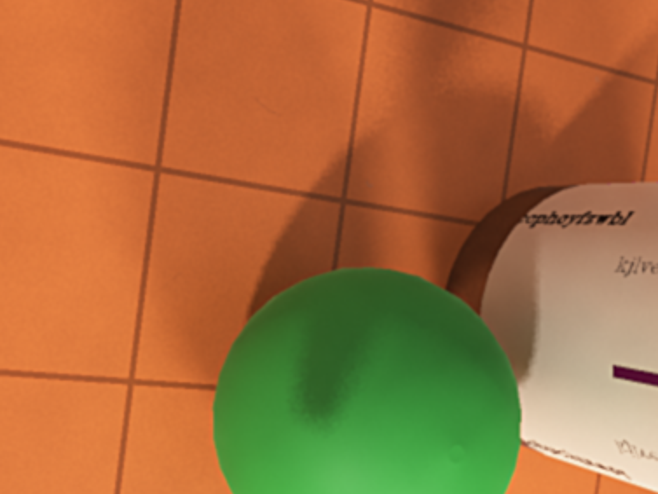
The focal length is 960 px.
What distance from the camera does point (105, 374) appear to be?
7.65 inches

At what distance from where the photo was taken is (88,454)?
19.3cm

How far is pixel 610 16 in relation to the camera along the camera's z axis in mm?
256

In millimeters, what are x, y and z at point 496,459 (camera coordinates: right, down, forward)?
(30, 38, 170)

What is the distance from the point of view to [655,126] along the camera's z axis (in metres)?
0.27

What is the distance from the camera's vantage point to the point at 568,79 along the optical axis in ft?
0.82

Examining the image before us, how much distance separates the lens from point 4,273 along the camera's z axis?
184mm

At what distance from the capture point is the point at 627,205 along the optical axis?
0.668 feet

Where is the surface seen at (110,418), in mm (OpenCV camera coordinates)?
(-45, 36, 195)

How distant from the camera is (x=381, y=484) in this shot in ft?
0.52
